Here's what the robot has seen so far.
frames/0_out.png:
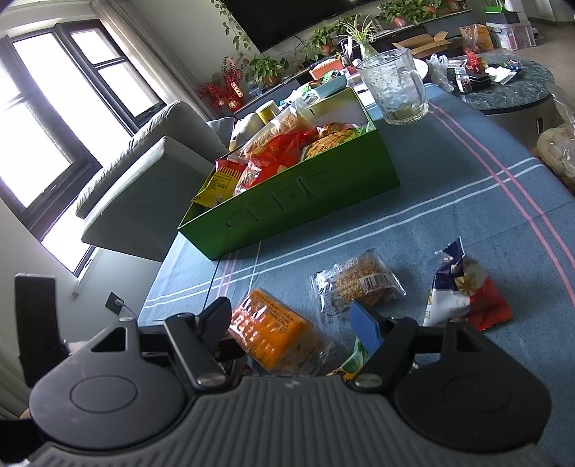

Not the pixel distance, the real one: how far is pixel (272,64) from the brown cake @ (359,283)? 243.7 centimetres.
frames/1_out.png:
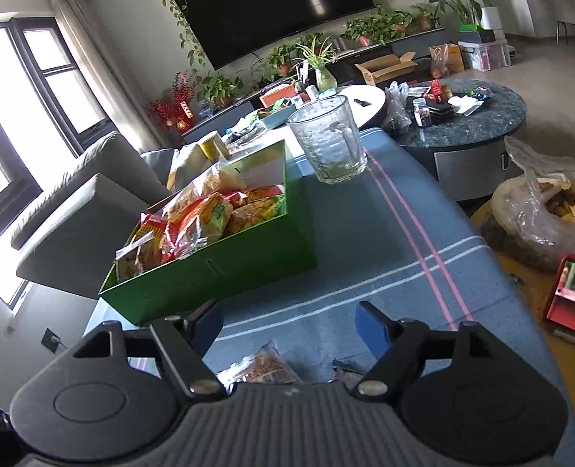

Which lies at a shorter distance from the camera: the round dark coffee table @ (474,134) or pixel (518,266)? Pixel (518,266).
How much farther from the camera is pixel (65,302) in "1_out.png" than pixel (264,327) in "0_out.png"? 83.7 centimetres.
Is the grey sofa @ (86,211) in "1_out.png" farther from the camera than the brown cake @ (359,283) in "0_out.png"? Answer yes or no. Yes.
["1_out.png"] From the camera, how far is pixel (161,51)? 198.8 centimetres.
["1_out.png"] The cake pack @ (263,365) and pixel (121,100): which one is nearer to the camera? The cake pack @ (263,365).
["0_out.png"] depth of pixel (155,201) 70.1 centimetres.
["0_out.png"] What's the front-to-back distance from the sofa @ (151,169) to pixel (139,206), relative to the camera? 10.7 centimetres.
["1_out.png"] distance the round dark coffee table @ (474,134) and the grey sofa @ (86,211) 101.7 centimetres.
